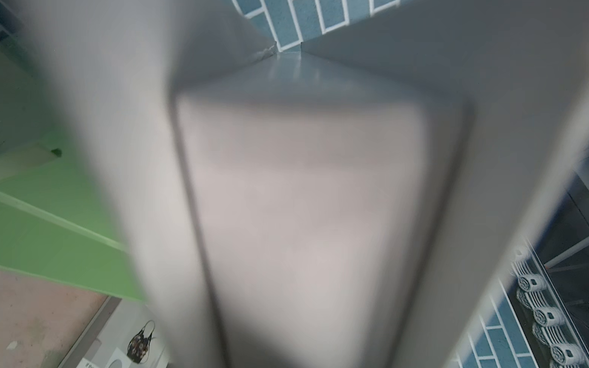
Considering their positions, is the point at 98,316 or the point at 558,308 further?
the point at 558,308

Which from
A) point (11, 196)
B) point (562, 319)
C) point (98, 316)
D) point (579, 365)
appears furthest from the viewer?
point (562, 319)

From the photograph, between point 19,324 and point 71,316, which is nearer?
point 19,324

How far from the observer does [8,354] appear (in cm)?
32.8

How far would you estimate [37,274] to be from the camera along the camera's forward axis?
0.290 m

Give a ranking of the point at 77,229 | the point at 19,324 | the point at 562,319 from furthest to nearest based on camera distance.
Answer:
the point at 562,319 → the point at 19,324 → the point at 77,229

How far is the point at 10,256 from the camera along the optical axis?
0.900 feet

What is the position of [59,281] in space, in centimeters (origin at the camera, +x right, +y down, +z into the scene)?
(-29.7, 11.6, 30.9)

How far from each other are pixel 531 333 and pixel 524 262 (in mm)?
171

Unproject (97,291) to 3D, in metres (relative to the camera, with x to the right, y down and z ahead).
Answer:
(-0.282, 0.143, 0.348)

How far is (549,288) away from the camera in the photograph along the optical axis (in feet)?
2.061

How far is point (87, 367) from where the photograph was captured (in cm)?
37.3

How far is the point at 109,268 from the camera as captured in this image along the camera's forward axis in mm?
372

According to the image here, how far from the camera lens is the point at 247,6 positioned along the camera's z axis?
442mm

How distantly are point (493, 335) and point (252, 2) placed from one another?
881 millimetres

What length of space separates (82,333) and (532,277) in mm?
1038

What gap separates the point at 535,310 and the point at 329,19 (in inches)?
31.75

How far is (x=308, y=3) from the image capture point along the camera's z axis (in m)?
0.444

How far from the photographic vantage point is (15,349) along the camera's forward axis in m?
0.336

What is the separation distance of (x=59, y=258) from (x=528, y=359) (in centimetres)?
96.1

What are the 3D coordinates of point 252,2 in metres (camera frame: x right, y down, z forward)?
(-0.067, -0.265, 0.439)

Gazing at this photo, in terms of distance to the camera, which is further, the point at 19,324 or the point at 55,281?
the point at 19,324

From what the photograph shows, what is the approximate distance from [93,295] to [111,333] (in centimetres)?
8.0
